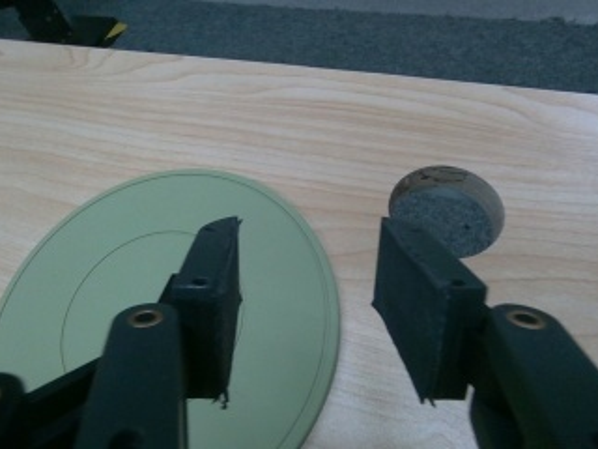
Which object has the greater depth, the spot at x=518, y=64 or the spot at x=169, y=186?
the spot at x=518, y=64

Give me the depth of the spot at x=4, y=98. Report lengths in centimeters.
27.2 cm

Along the viewing direction, how far away is the spot at x=71, y=115? Report lengths in centimeters.
25.3 cm

What distance is there between the spot at x=518, y=64 and the spot at x=219, y=246? Report lengths in centimeters.
117.0 cm

